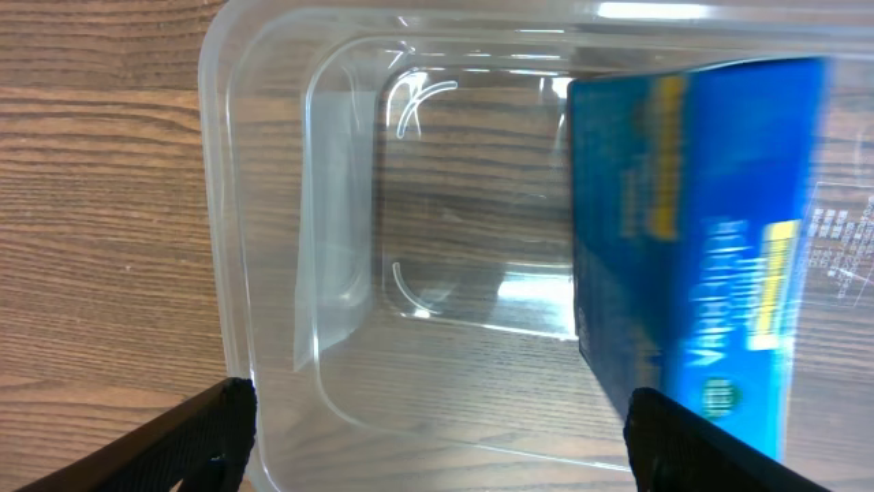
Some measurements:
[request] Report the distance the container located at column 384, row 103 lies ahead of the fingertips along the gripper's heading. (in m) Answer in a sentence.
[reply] In the gripper's forward direction, the gap from the tips to the container measures 0.114 meters.
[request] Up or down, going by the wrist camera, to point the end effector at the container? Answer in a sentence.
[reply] In the camera picture, the vertical way to aim at the container is up.
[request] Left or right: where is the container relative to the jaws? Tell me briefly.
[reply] The container lies to the gripper's left.
